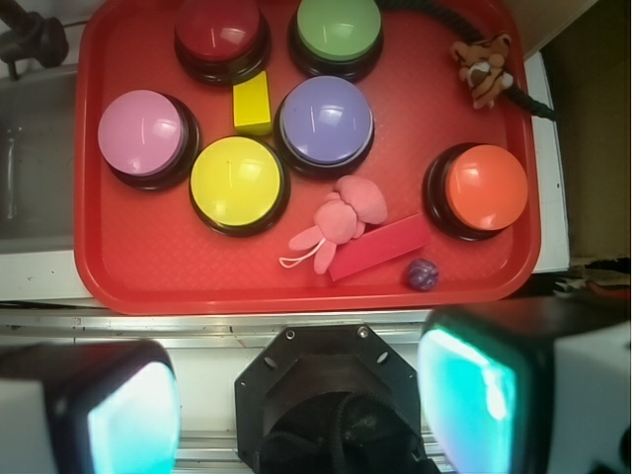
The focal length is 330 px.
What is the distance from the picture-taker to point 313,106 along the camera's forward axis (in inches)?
10.00

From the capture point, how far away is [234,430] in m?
0.277

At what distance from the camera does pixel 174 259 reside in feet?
0.924

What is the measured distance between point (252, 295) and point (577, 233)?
316 mm

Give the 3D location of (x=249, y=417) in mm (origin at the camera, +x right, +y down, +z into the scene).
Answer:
(-41, 142, 258)

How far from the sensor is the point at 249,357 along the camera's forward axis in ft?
0.916

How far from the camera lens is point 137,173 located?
250 mm

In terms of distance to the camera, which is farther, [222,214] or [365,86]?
[365,86]

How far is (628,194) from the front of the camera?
0.259m

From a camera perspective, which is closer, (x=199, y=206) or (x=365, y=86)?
(x=199, y=206)

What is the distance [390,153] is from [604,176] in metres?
0.204

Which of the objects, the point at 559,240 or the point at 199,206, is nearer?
the point at 199,206

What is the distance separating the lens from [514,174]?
0.258 m

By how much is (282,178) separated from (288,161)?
19 mm

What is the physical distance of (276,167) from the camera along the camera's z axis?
0.255 meters

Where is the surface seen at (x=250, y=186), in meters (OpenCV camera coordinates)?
(-0.038, -0.043, 0.251)

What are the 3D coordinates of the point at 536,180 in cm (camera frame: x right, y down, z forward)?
(21.6, -5.6, 28.4)

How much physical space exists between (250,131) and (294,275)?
0.128m

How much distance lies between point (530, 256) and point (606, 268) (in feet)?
0.275

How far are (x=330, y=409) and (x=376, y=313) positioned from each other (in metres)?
0.101

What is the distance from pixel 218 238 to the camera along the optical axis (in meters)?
0.283
